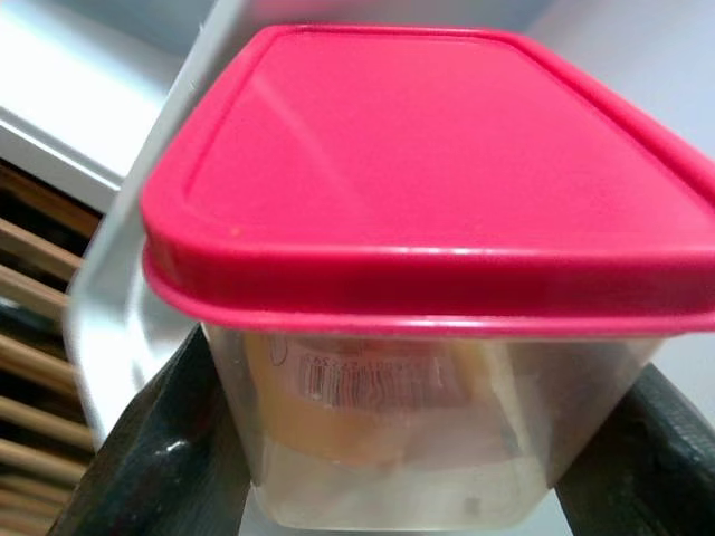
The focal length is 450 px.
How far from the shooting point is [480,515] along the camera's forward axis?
3.20 inches

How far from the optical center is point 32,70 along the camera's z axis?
267 mm

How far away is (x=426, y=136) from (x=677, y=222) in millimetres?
32

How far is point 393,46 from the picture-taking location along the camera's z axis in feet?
0.294

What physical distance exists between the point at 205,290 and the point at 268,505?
52 mm

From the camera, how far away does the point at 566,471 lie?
7.3cm

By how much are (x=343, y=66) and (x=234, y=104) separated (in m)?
0.024

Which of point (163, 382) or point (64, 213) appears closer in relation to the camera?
point (163, 382)

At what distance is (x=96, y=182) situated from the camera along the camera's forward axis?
0.266m

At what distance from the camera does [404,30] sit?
9.6cm

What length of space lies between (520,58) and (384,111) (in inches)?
1.52

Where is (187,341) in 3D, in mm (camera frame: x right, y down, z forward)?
(-27, 12, 71)

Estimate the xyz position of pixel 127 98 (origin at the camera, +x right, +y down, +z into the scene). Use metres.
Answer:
(-0.156, -0.112, 0.308)

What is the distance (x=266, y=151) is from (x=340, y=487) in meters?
0.056

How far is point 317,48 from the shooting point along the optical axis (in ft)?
0.284

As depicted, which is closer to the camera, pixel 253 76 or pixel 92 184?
pixel 253 76

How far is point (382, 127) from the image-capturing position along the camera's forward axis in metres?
0.063

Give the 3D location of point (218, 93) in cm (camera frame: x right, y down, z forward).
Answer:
(-2.0, -2.5, 6.6)

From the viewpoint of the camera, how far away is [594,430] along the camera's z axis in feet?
0.212

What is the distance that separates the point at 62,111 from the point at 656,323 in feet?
1.010

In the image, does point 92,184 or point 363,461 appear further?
point 92,184
